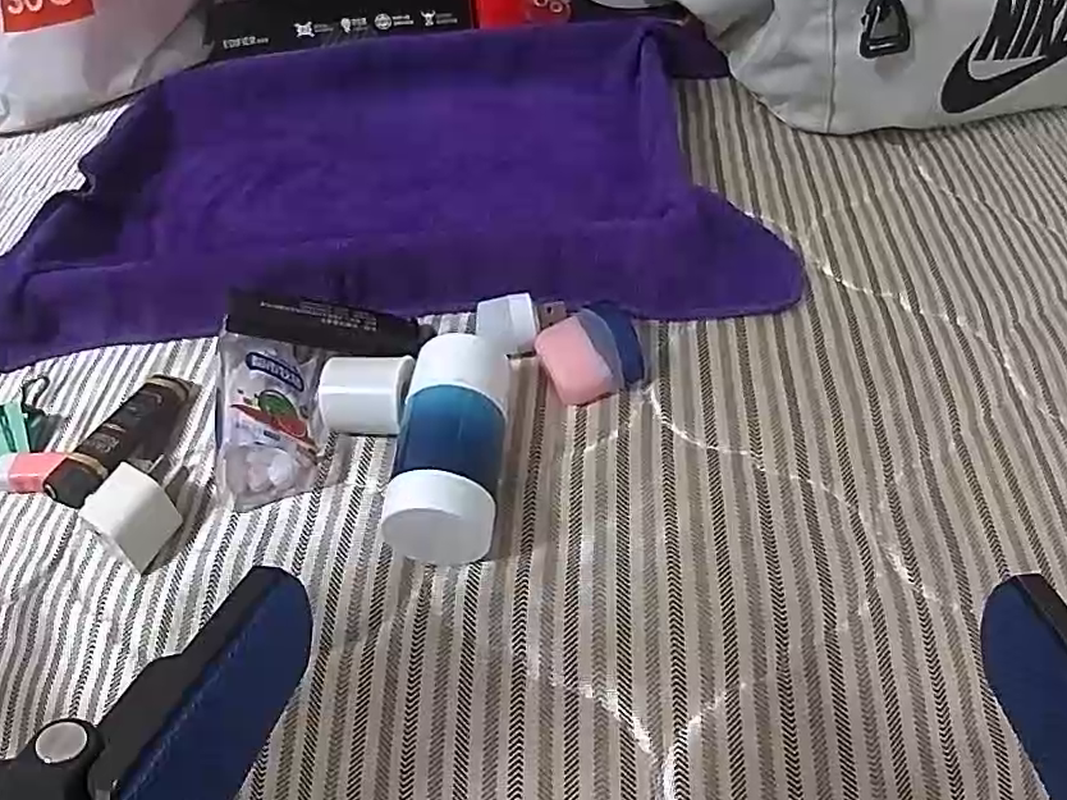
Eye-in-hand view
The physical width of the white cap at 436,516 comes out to 3.5 cm.
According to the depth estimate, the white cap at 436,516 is 22.8 cm from the camera.
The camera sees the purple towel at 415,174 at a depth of 39.4 cm.
